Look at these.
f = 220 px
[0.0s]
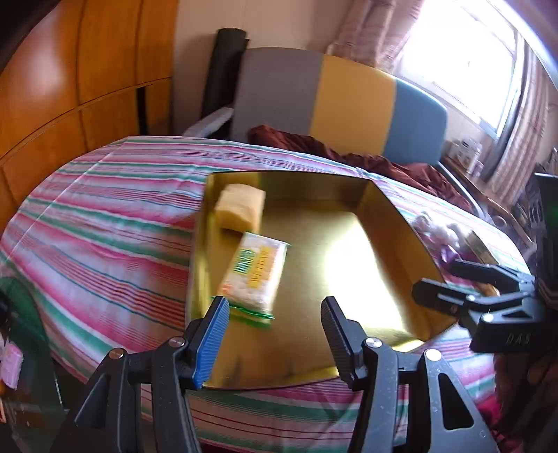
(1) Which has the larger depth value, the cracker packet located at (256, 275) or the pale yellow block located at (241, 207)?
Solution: The pale yellow block.
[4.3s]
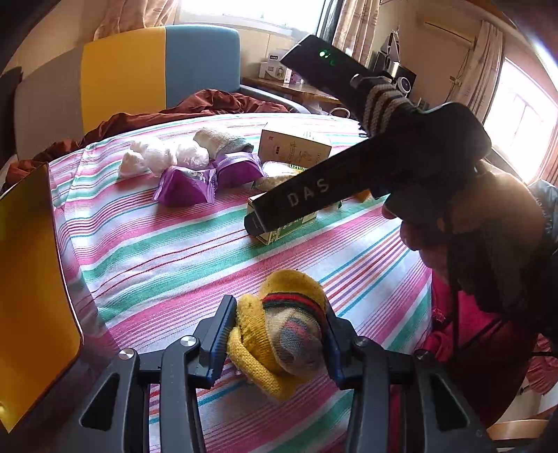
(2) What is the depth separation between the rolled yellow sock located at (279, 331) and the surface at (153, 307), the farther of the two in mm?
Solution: 40 millimetres.
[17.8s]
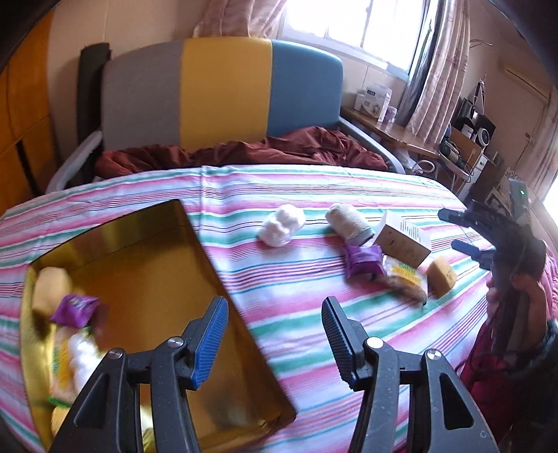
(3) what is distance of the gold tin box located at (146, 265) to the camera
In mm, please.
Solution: 244 millimetres.
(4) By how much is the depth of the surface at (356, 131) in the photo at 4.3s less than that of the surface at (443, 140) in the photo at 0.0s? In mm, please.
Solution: 250 millimetres.
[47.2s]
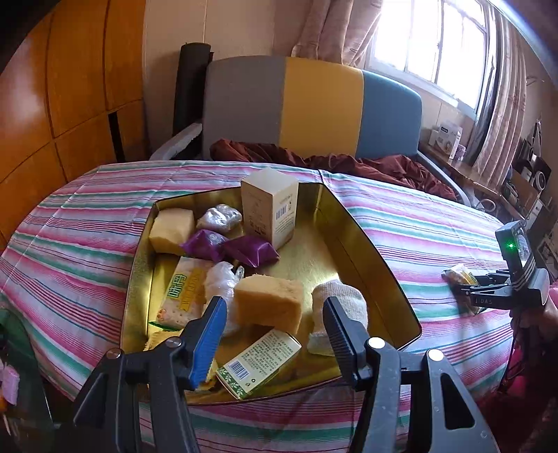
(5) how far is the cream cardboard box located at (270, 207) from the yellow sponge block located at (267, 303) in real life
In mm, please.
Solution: 110 millimetres.
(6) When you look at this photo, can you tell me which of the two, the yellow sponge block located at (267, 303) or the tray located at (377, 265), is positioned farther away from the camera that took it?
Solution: The tray.
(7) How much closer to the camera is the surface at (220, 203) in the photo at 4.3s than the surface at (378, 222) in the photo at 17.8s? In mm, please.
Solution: 174 millimetres.
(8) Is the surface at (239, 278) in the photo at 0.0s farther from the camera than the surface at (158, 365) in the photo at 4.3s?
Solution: Yes.
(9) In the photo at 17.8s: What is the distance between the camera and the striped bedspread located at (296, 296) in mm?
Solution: 248 millimetres.
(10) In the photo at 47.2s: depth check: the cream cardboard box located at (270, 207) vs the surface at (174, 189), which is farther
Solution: The surface at (174, 189).
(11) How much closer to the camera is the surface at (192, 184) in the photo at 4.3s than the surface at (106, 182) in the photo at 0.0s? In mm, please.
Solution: 158 millimetres.
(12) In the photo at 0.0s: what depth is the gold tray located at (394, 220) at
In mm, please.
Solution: 287 millimetres.
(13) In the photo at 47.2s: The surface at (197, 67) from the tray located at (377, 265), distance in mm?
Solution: 1164 millimetres.
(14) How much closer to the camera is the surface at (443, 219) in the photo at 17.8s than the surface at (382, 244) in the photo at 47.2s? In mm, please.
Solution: 101 millimetres.
